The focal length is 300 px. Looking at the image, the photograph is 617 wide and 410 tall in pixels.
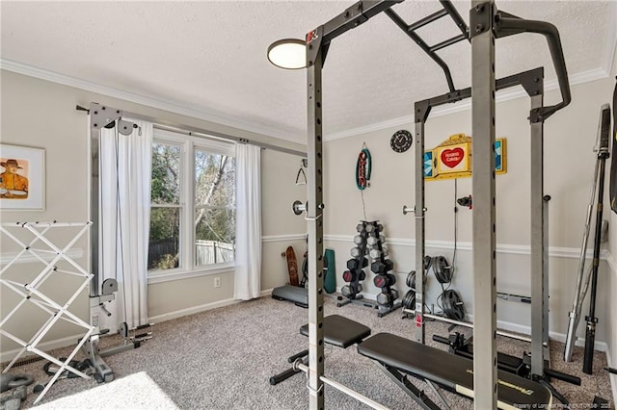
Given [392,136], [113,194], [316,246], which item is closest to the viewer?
[316,246]

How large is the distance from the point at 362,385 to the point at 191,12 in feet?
9.03

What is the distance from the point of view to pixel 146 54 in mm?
2367

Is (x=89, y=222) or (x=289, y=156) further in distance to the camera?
(x=289, y=156)

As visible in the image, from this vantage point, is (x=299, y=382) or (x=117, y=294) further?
(x=117, y=294)

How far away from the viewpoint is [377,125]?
13.9ft

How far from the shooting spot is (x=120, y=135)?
2.98 m

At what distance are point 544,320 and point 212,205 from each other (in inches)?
140

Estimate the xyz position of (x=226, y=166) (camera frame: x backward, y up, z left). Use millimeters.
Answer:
(-4090, 538, 1135)

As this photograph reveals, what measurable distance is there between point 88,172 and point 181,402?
2.26 m

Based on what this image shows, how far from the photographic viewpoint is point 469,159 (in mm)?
3432

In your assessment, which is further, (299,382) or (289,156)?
(289,156)

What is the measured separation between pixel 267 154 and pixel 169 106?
1.48 m

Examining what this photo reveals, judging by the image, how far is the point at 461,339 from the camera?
251cm

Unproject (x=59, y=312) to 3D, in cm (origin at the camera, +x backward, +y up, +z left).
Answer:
(-211, -76, 177)

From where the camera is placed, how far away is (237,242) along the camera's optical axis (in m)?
3.99

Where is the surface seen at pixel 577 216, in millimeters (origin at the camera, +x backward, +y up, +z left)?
(-2746, -103, -2491)

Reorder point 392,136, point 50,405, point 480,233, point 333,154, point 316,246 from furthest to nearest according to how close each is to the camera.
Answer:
point 333,154 > point 392,136 > point 50,405 > point 316,246 > point 480,233

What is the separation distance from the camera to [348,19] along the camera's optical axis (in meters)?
1.15

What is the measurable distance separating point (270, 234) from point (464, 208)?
8.61 feet

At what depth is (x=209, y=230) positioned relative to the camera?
154 inches

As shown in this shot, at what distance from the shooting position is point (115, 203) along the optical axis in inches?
115

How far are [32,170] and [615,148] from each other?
4.11 meters
